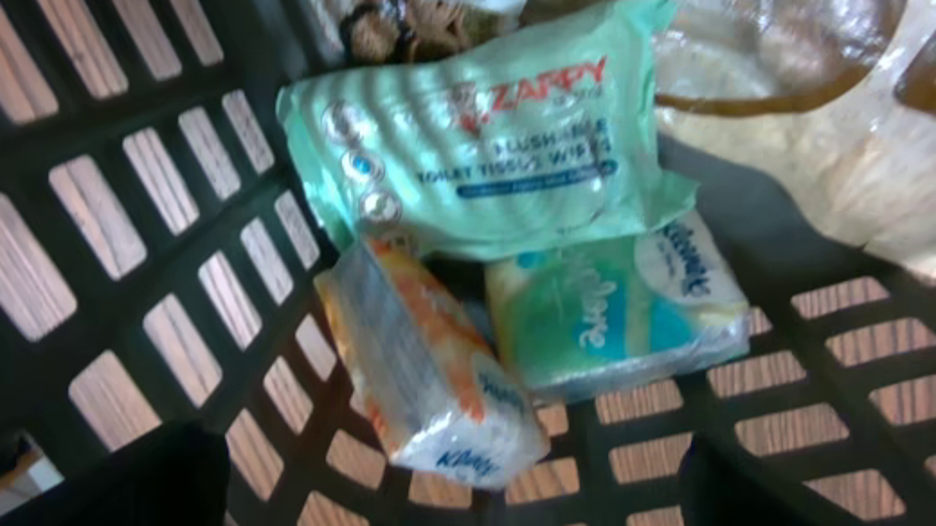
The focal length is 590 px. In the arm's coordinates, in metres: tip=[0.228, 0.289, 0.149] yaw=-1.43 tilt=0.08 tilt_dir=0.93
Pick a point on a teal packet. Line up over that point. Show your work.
Teal packet: at (476, 155)
Spot straight below the gripper: (466, 228)
Error right in the picture ≈ 0.003 m
Error up in the picture ≈ 0.026 m
Picture right, in the arm's axes = (cos(yaw), sin(yaw)) = (cos(-1.43), sin(-1.43)) = (0.140, -0.990)
Picture up, in the arm's axes = (-sin(yaw), cos(yaw)) = (0.990, 0.140)
Move = error right · picture right + error up · picture up = 0.003 · (0.140, -0.990) + 0.026 · (0.990, 0.140) = (0.026, 0.001) m
New position = tip + move = (0.228, 0.289) + (0.026, 0.001) = (0.254, 0.290) m
Distance to move = √(0.026² + 0.001²) = 0.026 m
Lined up already (within 0.02 m)? 0.026 ≥ 0.02, so no
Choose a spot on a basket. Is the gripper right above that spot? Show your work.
Basket: at (63, 310)
Spot straight below the gripper: (466, 228)
Error right in the picture ≈ -0.074 m
Error up in the picture ≈ 0.013 m, ignoring height (the point only appears below the landing spot because of the viewpoint)
Picture right, in the arm's axes = (cos(yaw), sin(yaw)) = (cos(-1.43), sin(-1.43)) = (0.140, -0.990)
Picture up, in the arm's axes = (-sin(yaw), cos(yaw)) = (0.990, 0.140)
Move = error right · picture right + error up · picture up = -0.074 · (0.140, -0.990) + 0.013 · (0.990, 0.140) = (0.003, 0.075) m
New position = tip + move = (0.228, 0.289) + (0.003, 0.075) = (0.231, 0.364) m
Distance to move = √(0.003² + 0.075²) = 0.075 m
Lined up (within 0.02 m)? 0.075 ≥ 0.02, so no
